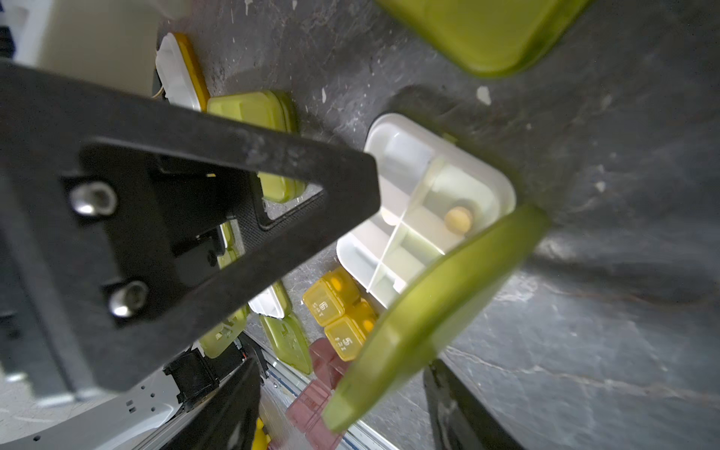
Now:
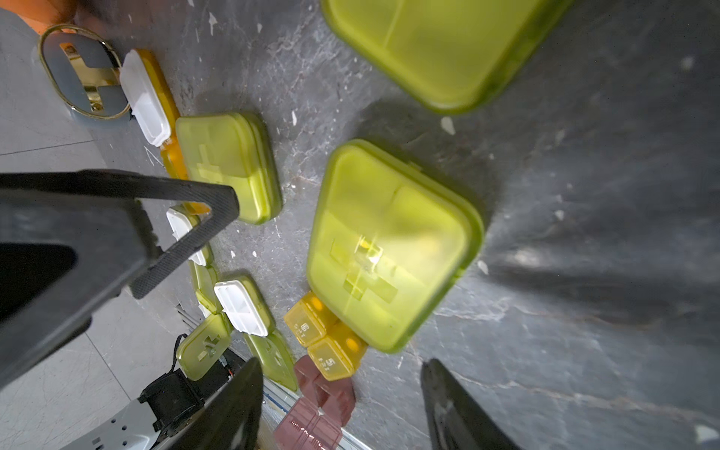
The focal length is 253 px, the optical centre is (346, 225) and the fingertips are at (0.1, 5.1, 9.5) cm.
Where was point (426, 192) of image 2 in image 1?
[459, 163]
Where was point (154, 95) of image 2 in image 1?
[187, 77]
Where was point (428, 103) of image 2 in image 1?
[467, 66]
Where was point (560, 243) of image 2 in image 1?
[599, 217]
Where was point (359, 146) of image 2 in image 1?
[391, 119]
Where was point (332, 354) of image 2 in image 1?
[350, 334]
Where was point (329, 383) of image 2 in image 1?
[344, 364]
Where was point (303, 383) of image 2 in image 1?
[317, 365]
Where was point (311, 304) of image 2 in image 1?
[331, 283]
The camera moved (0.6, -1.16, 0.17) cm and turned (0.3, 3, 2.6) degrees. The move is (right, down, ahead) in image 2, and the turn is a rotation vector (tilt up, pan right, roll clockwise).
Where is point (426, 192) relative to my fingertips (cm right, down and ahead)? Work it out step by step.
Match in image 1: (459, 163)
Lens distortion: small
Corrected for the turn = (459, 163) rotated by (-0.3, -3, -2.6) degrees = (441, 161)
Shift in y = 161 - 192 = -31 px
Pixels from centre = 161 - 225 = -64 px
Depth = (focal length * move down - pixels from centre * move ahead) / shift = (253 * (-1.16) - (-64) * 0.17) / (-31) = (-293.48 - (-10.88)) / (-31) = -282.6 / (-31) = 9.1 cm
Right of the camera = (x - centre x) * depth / focal length = (426 - 346) * 9.1 / 253 = 2.9 cm
Down from the camera = (y - centre y) * depth / focal length = (192 - 225) * 9.1 / 253 = -1.2 cm
Offset = (right, down, depth) - fingertips = (2.9, -1.2, 9.1) - (0.1, 5.1, 9.5) = (2.8, -6.3, -0.4) cm
Is that point where the fingertips would close? no
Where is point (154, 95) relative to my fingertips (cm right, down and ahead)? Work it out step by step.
Match in image 1: (187, 77)
Lens distortion: small, but non-square pixels can throw off triangulation
Depth by eye: about 21.9 cm
Right of the camera: about -16.7 cm
Down from the camera: about -10.5 cm
Offset = (right, down, depth) - fingertips = (-16.7, -10.5, 21.9) - (0.1, 5.1, 9.5) = (-16.8, -15.6, 12.4) cm
Is that point where the fingertips would close? no
